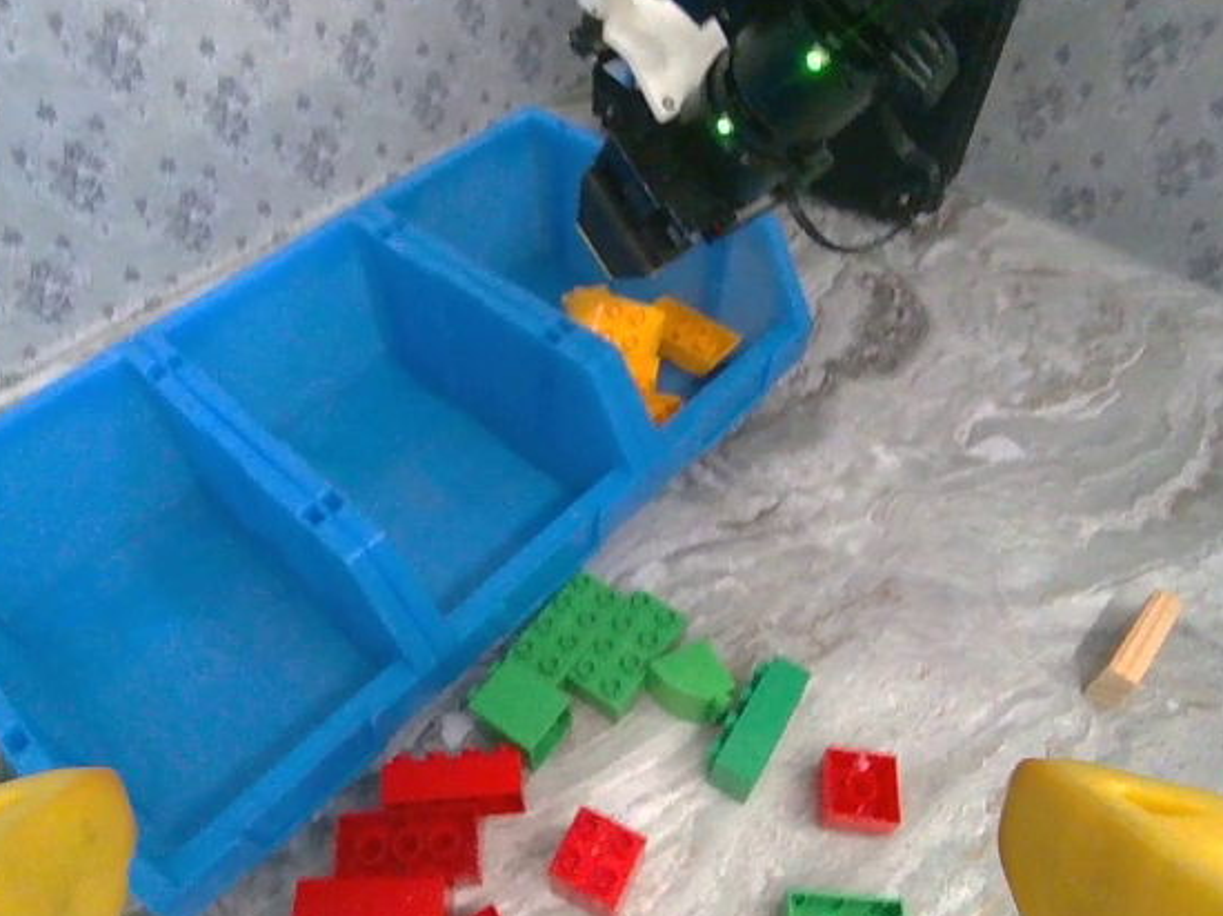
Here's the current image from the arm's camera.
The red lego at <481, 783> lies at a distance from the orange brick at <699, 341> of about 31.5 centimeters.
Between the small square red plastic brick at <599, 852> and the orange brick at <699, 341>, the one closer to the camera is the small square red plastic brick.
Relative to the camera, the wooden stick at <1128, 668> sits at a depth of 41.1 centimeters.
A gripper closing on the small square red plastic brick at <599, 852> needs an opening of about 3.2 centimeters.
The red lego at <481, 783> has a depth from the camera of 39.0 centimeters.
